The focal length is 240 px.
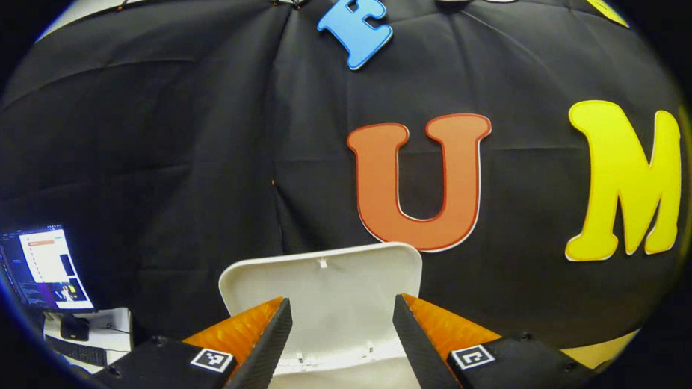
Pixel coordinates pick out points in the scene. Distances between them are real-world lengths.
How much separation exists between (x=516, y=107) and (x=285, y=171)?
572 millimetres

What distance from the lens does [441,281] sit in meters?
0.410

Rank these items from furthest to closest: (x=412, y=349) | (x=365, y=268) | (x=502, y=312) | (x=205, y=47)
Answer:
(x=205, y=47), (x=502, y=312), (x=365, y=268), (x=412, y=349)

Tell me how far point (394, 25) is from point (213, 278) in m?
0.923

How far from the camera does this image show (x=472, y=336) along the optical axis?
81mm

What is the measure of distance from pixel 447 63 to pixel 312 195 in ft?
1.513

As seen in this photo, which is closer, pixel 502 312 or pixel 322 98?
pixel 502 312

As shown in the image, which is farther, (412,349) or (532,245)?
(532,245)

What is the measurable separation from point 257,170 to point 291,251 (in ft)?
0.955

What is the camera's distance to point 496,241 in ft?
1.111

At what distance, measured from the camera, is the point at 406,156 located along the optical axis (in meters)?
0.440

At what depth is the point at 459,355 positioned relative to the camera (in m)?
0.063

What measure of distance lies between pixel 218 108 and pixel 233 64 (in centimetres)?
17.3

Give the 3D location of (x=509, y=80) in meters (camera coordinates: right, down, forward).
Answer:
(0.275, -0.220, 0.289)

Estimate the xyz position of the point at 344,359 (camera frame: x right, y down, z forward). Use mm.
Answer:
(-2, 220, 217)

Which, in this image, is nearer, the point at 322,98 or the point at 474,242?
the point at 474,242

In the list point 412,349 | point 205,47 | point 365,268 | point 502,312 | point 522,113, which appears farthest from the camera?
point 205,47

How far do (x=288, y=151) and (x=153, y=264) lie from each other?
59.9cm

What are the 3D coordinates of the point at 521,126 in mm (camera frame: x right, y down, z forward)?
(280, -125, 292)

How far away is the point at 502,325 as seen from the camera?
0.323 m

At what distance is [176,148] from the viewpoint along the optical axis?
0.539 metres

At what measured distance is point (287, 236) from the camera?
680 mm

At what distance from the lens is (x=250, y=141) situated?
0.634 meters
